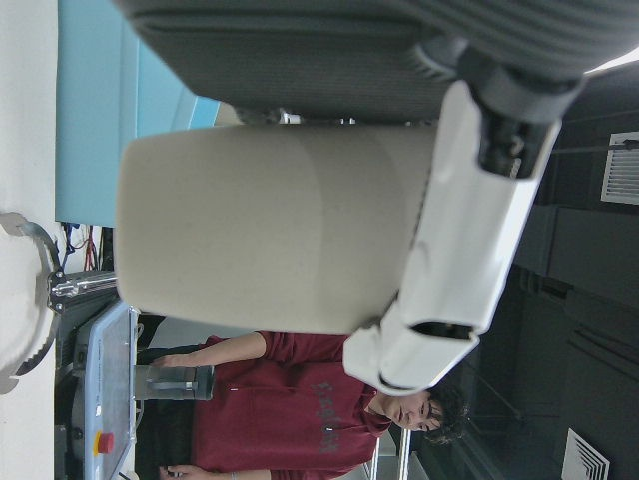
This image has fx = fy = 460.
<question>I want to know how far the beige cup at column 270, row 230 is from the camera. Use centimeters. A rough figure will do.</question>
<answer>Estimated at 10 centimeters.</answer>
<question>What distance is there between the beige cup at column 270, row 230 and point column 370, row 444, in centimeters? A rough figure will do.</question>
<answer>My estimate is 157 centimeters.</answer>
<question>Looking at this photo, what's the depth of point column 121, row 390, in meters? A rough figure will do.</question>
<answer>Depth: 0.79 meters.</answer>
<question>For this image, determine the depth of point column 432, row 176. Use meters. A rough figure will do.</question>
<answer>It's about 0.08 meters away.</answer>
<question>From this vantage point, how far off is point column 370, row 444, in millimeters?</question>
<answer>1508 millimeters or so.</answer>
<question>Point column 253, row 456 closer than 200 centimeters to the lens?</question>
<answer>yes</answer>
